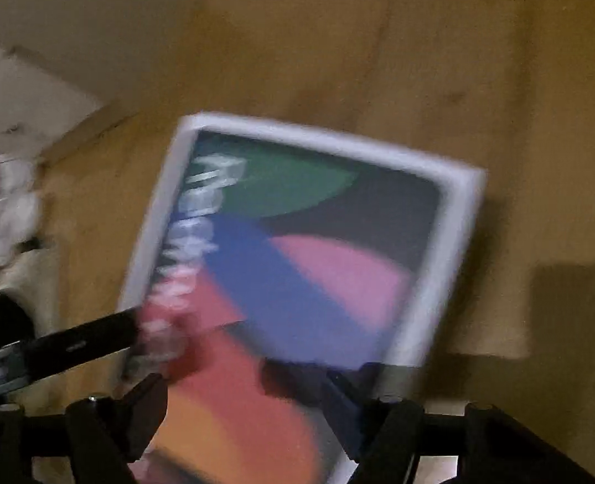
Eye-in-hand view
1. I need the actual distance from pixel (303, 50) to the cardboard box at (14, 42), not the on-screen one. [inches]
14 in
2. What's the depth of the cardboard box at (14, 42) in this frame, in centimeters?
37 cm
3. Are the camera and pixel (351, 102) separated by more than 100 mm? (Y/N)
Y
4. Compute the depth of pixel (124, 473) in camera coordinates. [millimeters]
57 mm
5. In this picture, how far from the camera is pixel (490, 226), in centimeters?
24 cm
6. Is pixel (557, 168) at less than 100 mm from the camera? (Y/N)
N
